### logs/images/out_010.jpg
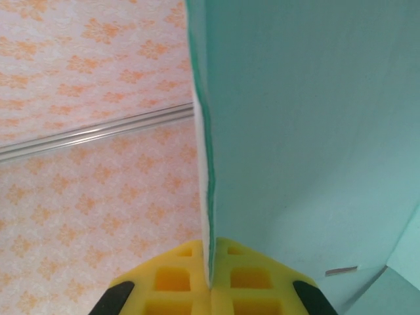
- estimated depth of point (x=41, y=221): 0.69 meters.
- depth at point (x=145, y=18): 0.37 meters.
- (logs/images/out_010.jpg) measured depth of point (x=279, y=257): 0.14 meters.
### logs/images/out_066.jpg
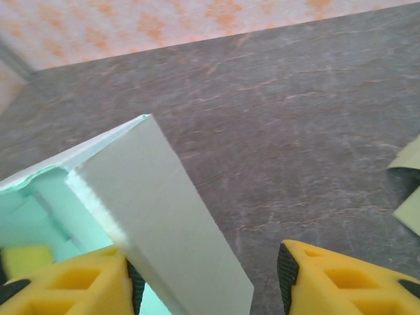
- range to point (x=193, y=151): 0.32 meters.
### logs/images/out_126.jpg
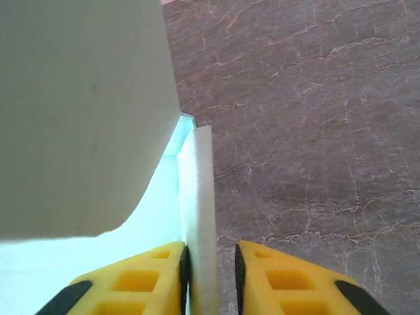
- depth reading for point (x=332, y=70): 0.21 meters.
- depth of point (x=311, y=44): 0.23 meters.
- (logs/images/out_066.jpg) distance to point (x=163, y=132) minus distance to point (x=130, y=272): 0.28 meters.
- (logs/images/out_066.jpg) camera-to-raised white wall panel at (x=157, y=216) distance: 0.09 meters.
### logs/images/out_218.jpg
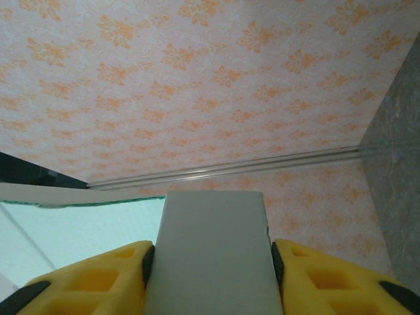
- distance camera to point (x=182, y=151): 0.75 meters.
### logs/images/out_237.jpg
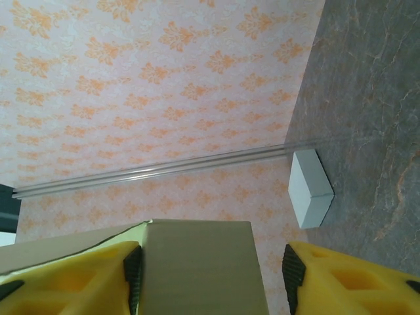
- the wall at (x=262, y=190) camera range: 0.82 meters.
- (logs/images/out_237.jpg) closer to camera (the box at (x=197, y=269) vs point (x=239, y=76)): The box at (x=197, y=269).
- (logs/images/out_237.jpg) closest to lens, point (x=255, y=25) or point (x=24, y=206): Point (x=255, y=25).
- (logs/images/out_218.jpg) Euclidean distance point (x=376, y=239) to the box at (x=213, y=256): 0.76 meters.
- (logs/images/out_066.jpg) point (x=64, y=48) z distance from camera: 0.58 meters.
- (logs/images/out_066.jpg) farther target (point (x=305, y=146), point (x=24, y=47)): Point (x=24, y=47).
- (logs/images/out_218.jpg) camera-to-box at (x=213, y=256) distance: 0.08 meters.
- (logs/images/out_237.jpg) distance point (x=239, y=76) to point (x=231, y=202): 0.43 meters.
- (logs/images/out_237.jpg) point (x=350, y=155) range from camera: 0.36 meters.
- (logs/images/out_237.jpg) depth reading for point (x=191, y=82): 0.51 meters.
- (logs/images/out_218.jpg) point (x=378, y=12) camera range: 0.34 meters.
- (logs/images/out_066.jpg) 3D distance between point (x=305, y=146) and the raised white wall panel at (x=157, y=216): 0.21 meters.
